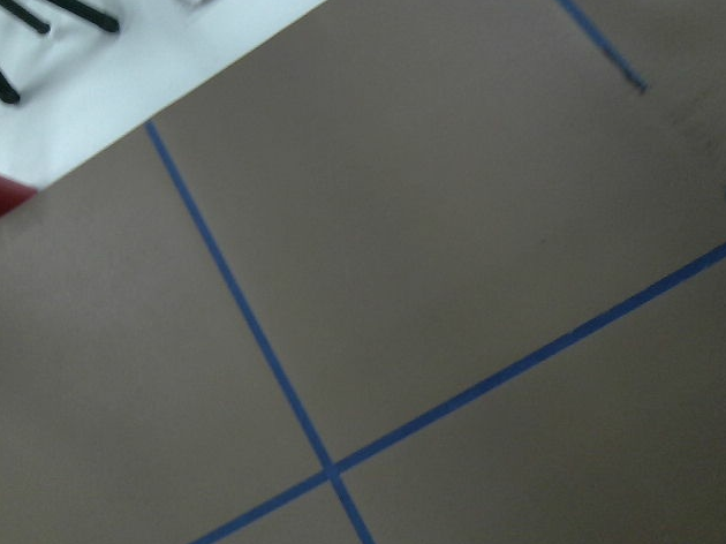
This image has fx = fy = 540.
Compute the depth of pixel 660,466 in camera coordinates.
16.0 in.
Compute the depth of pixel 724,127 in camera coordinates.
17.2 in.
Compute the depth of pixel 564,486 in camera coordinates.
16.5 in.
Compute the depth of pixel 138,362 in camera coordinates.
20.2 in.
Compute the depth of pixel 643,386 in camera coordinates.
16.5 in.
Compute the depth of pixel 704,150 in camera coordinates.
17.2 in.
